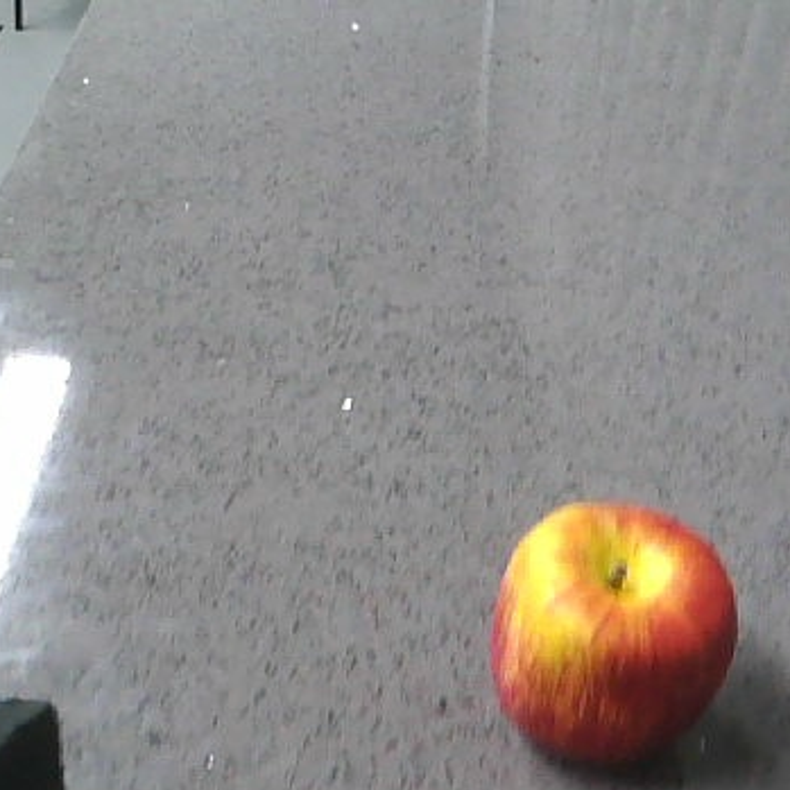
- open gripper how much for the apple located at 614,621? Answer in centimetres.
= 6.8
- What's the camera depth reading for the apple located at 614,621? Answer in centimetres.
= 30.2
